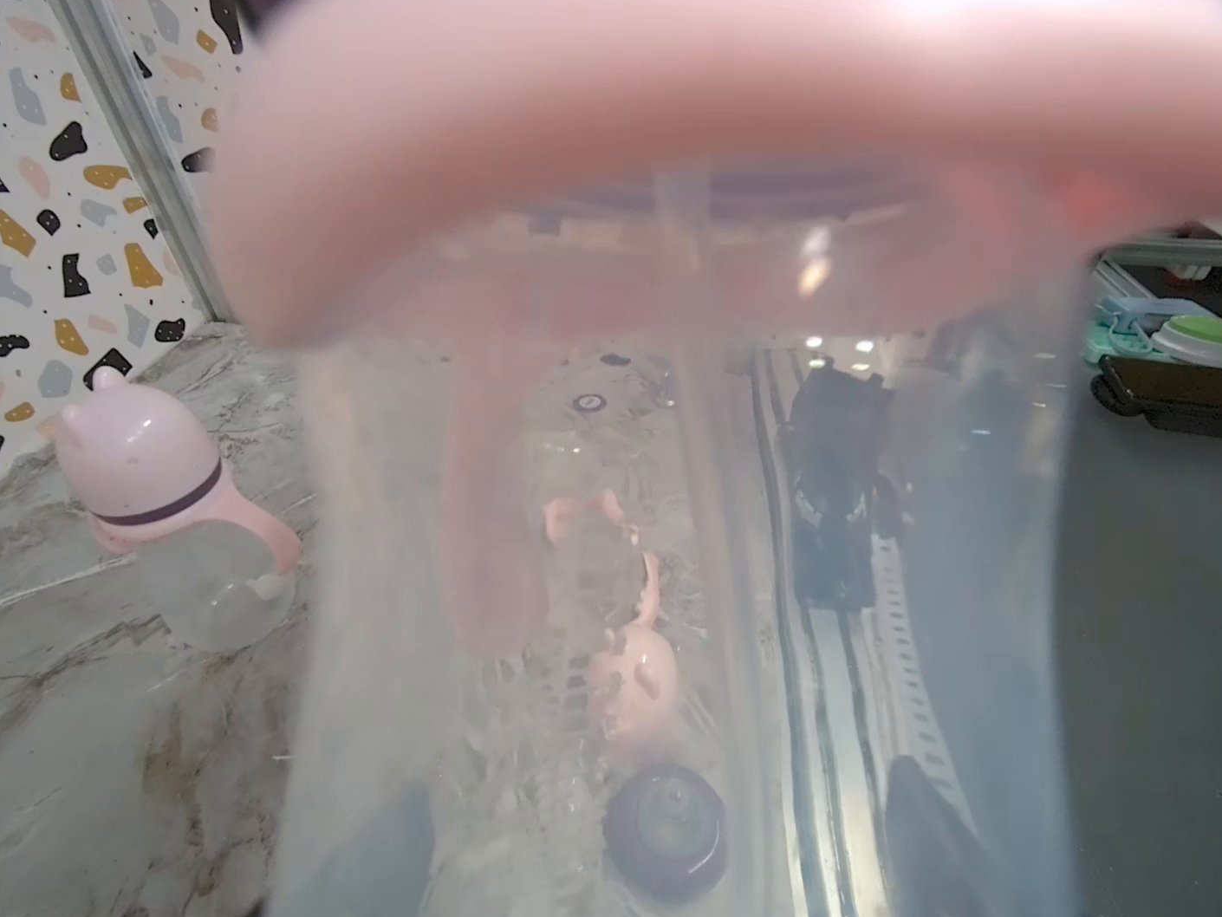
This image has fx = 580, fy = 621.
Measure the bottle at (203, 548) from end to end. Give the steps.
Real size ≈ 18.9 cm
Edges: (81, 403), (272, 629)
Size in pixels = √((272 - 81)² + (629 - 403)²) = 296 px
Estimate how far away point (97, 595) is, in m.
0.449
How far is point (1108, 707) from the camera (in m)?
0.403
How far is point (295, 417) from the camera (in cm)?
61.8
